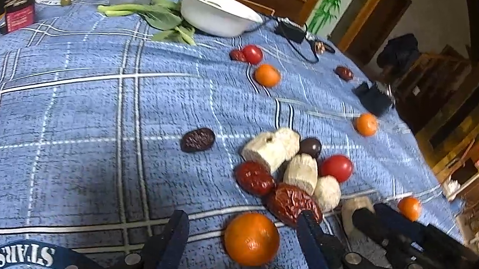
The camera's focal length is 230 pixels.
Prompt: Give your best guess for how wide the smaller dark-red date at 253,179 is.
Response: 2.9 centimetres

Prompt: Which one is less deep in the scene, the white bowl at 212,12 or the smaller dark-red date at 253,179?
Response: the smaller dark-red date

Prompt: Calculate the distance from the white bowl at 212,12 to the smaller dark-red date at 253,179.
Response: 24.6 centimetres

